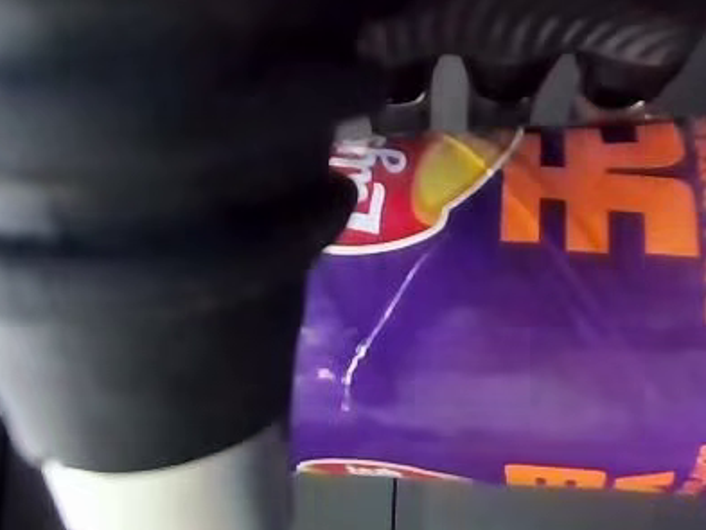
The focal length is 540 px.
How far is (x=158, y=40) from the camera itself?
42 millimetres

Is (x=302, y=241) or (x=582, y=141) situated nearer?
(x=302, y=241)

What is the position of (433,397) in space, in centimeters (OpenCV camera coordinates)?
(1.3, 2.1, 8.2)

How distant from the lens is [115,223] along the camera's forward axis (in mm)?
48

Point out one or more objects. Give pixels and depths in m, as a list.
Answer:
- purple chips bag (595, 335): 0.077 m

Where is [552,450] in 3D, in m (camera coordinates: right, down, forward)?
(0.030, 0.028, 0.078)

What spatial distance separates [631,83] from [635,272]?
0.130 ft

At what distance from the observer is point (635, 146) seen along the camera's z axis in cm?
8.7

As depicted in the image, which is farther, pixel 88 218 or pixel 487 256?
pixel 487 256

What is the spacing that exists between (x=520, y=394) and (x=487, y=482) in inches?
0.63

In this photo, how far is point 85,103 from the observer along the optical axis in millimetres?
43

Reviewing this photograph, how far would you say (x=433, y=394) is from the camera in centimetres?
8.2

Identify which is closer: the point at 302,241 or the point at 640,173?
the point at 302,241

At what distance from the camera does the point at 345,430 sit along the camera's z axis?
8.7cm

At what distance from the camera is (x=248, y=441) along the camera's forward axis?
6.3 cm

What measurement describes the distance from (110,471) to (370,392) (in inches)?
1.52

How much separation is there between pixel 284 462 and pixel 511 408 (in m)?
0.034

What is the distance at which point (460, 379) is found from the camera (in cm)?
8.1
